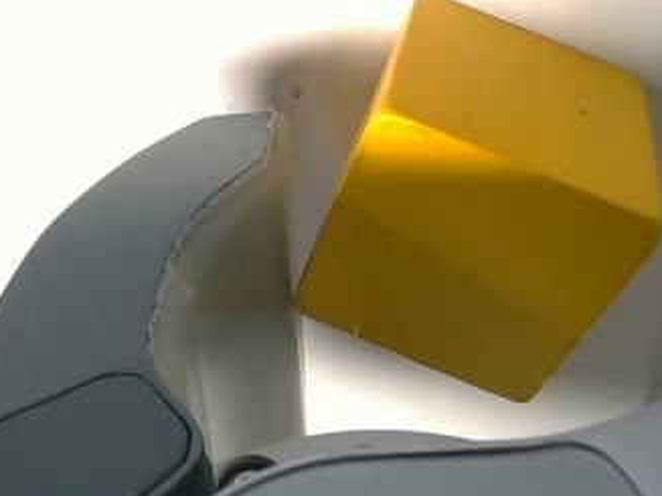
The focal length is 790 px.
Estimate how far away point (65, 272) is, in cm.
8.7
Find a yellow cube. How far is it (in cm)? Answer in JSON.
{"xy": [486, 215], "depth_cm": 10.1}
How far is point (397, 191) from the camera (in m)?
0.10
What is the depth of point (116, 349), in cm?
7.7
